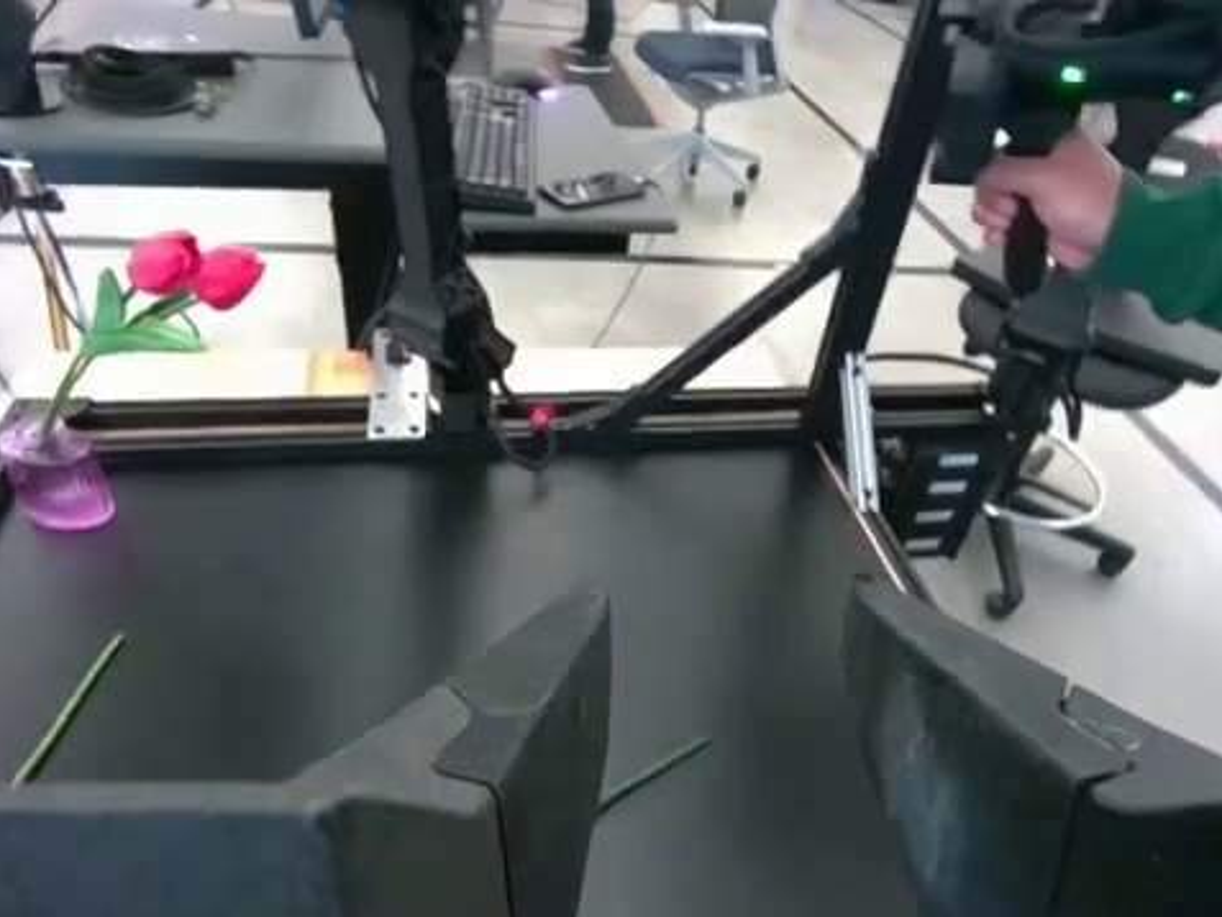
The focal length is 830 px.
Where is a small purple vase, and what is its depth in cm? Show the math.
Location: (55, 472)
Endpoints: (35, 422), (77, 529)
Size in the image = √((77 - 35)² + (529 - 422)²) = 115 px
True size ≈ 8.7 cm
Depth = focal length · true size / size in the image = 830 · 8.7 / 115 = 62.8 cm
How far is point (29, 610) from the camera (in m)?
0.58
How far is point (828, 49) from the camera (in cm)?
554.8
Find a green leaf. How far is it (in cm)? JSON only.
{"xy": [114, 303], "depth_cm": 50.7}
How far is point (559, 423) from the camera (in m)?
0.79
